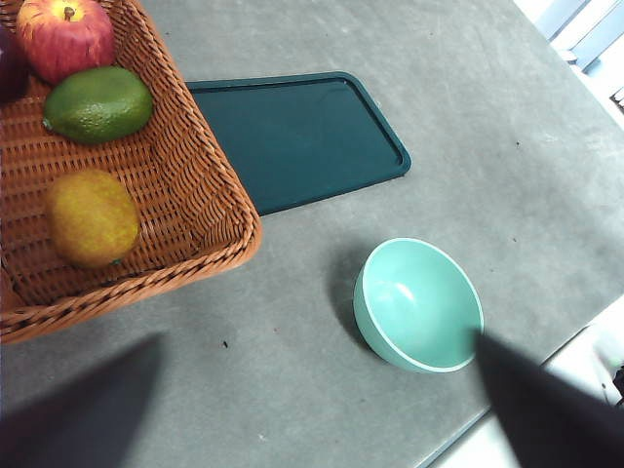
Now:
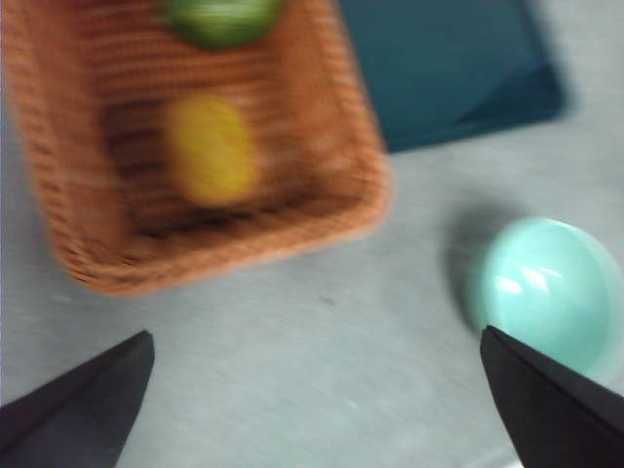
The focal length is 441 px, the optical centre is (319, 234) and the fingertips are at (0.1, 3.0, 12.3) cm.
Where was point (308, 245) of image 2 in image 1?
[187, 275]
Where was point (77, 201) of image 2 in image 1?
out of view
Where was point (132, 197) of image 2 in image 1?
[20, 272]
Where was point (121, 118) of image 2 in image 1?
[11, 207]
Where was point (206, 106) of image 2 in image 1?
[88, 178]
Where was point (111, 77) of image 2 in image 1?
[1, 175]
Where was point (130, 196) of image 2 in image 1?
[18, 272]
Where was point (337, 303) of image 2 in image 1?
[235, 345]
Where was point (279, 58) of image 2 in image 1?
[154, 145]
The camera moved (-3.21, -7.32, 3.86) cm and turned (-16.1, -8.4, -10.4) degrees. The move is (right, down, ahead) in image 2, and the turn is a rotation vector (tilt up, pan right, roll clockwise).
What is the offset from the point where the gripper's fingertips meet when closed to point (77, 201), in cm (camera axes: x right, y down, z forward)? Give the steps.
Match in image 1: out of view, so can't triangulate
Depth by eye ≈ 23.8 cm
Right of the camera ≈ -12.9 cm
Down from the camera ≈ -1.8 cm
From the fingertips = (right, down, depth) - fingertips = (-12.9, -1.8, 23.8) - (0.1, 3.0, 12.3) = (-13.0, -4.8, 11.5) cm
Between the fingers? no
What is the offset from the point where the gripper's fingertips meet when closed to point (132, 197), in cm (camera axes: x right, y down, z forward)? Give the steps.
Match in image 1: (20, 272)
Lens distortion: small
Without the rotation = (20, 272) rotated by (16.1, 8.4, 10.4) degrees = (108, 103)
Parallax in y = 103 - 197 = -94 px
Pixels from centre = 103 - 234 = -131 px
Depth = (focal length · move down - pixels from centre · move ahead) / parallax = (441 · (-7.32) - (-131) · 3.86) / (-94) = (-3228.12 - (-505.66)) / (-94) = -2722.46 / (-94) = 29.0 cm
Right of the camera = (x - centre x) · depth / focal length = (132 - 319) · 29.0 / 441 = -12.3 cm
Down from the camera = (y - centre y) · depth / focal length = (197 - 234) · 29.0 / 441 = -2.4 cm
From the fingertips = (right, down, depth) - fingertips = (-12.3, -2.4, 29.0) - (0.1, 3.0, 12.3) = (-12.4, -5.4, 16.7) cm
Between the fingers? no
